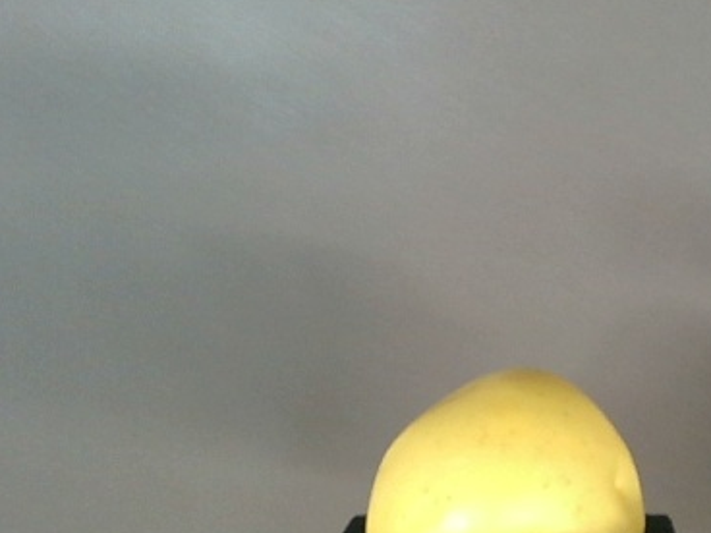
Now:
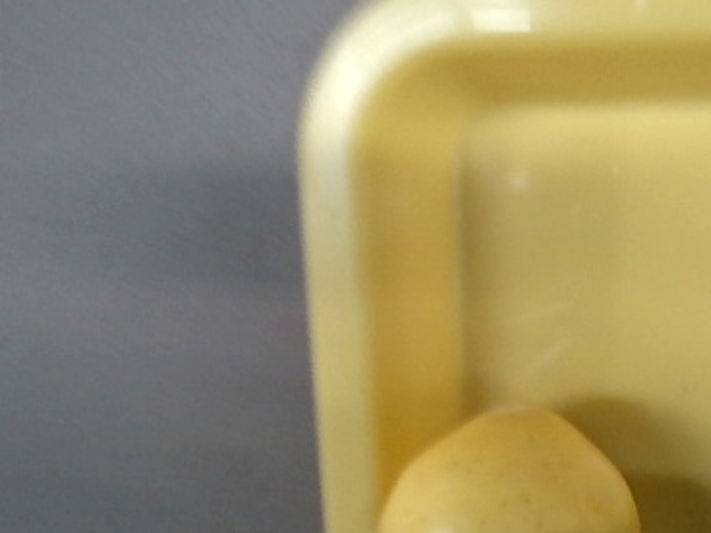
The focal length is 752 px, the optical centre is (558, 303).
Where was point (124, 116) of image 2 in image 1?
[622, 368]
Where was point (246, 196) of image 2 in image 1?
[709, 434]
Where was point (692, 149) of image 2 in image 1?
out of view
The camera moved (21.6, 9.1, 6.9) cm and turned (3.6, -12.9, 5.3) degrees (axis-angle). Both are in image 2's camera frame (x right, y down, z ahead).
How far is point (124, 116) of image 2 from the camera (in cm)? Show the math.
Same point in image 1: (622, 368)
Lens distortion: small
With the camera's turn undone = (622, 368) rotated by (-3.6, 12.9, -5.3) degrees = (808, 406)
Shift in x = 808 - 124 = 684 px
Pixels from centre = 808 - 558 = 250 px
Depth = (focal length * move right - pixels from centre * move ahead) / shift = (752 * 21.6 - 250 * 6.9) / 684 = (16243.2 - 1725) / 684 = 14518.2 / 684 = 21.2 cm
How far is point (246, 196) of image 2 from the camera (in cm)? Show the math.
Same point in image 1: (709, 434)
Lens distortion: small
With the camera's turn undone = (709, 434) rotated by (-3.6, 12.9, -5.3) degrees = (915, 471)
Shift in x = 915 - 246 = 669 px
Pixels from centre = 915 - 558 = 357 px
Depth = (focal length * move right - pixels from centre * move ahead) / shift = (752 * 21.6 - 357 * 6.9) / 669 = (16243.2 - 2463.3) / 669 = 13779.9 / 669 = 20.6 cm
